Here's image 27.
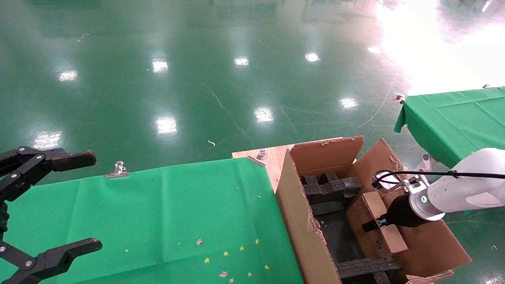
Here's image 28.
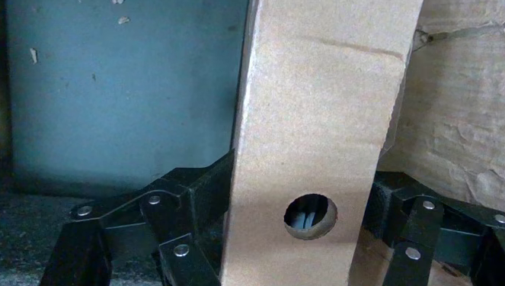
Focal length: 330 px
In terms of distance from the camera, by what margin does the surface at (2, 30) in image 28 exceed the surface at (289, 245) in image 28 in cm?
12.5

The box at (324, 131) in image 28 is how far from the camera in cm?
11.2

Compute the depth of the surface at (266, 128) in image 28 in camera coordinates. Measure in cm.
11.1

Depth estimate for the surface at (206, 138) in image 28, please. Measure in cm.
29.0

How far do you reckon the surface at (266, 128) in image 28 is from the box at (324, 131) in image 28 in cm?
2.0

